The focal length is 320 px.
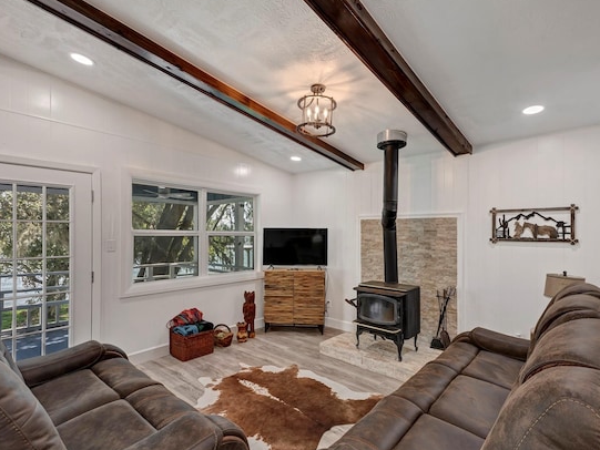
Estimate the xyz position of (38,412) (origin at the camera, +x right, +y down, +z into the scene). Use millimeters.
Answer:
(-830, 597, 1016)

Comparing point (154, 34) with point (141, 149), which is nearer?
point (154, 34)

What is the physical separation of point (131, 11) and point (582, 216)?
4.07 metres

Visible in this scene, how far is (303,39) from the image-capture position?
6.99ft

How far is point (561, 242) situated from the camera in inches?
119

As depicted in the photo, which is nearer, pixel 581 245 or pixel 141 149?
pixel 581 245

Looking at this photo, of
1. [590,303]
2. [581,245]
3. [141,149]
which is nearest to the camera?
[590,303]

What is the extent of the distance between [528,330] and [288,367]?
2.51 m

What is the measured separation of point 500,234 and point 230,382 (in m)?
3.17

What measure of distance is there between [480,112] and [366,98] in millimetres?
1038

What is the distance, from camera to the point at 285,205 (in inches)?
205

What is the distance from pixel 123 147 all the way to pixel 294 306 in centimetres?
291

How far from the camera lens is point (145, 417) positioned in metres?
1.54

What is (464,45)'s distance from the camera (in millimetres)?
1962

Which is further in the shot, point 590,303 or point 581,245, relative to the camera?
point 581,245

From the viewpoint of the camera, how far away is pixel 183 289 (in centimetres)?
389

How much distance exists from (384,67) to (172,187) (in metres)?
2.87

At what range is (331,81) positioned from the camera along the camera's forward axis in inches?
101

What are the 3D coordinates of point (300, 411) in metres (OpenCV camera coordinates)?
(0.00, 1.47, 2.48)

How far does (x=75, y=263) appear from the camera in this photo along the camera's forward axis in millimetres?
3071

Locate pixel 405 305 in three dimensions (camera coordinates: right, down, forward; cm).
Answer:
(111, 84, 329)

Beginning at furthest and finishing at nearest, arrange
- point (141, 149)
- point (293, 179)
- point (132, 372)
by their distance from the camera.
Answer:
point (293, 179) > point (141, 149) > point (132, 372)

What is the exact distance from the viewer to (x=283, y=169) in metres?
5.09
